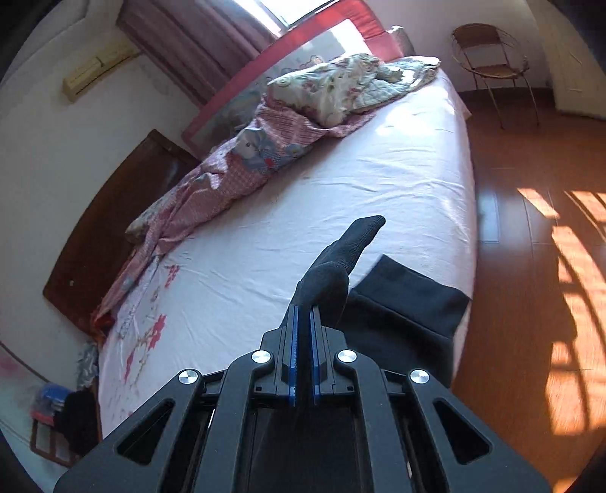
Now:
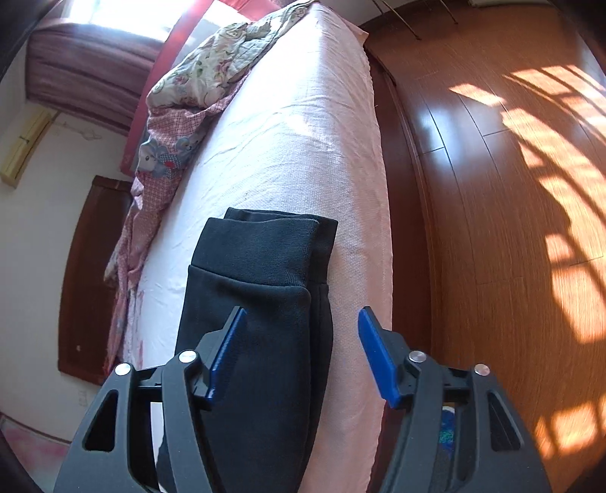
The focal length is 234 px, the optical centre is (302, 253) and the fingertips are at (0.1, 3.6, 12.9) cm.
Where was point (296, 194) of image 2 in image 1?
[444, 269]
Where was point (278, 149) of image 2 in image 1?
[433, 223]
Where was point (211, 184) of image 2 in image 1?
[341, 213]
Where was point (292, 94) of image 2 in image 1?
[439, 171]
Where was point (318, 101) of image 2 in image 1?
[460, 191]
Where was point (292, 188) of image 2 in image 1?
[442, 263]
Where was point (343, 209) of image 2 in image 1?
[466, 290]
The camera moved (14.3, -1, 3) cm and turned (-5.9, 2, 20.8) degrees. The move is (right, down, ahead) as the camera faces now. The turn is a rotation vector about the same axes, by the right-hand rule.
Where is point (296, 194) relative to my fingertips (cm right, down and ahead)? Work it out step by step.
Same point in image 1: (444, 269)
Lens distortion: too large to triangulate
Depth by eye: about 19.1 cm
Right of the camera = (x - centre x) * depth / focal length = (296 - 302) * 19.1 / 234 = -0.5 cm
Down from the camera = (y - centre y) * depth / focal length = (194 - 253) * 19.1 / 234 = -4.8 cm
From the fingertips = (right, down, depth) - fingertips = (-0.5, -4.8, 19.1) - (0.1, 3.6, 12.9) = (-0.6, -8.4, 6.2) cm
Between the fingers? no
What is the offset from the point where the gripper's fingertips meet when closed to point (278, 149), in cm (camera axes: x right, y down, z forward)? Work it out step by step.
Same point in image 1: (433, 223)
Lens distortion: too large to triangulate
Depth by eye: about 21.4 cm
Right of the camera: about -2.4 cm
Down from the camera: about -10.2 cm
From the fingertips = (right, down, depth) - fingertips = (-2.4, -10.2, 21.4) - (0.1, 3.6, 12.9) = (-2.5, -13.8, 8.5) cm
Between the fingers? no
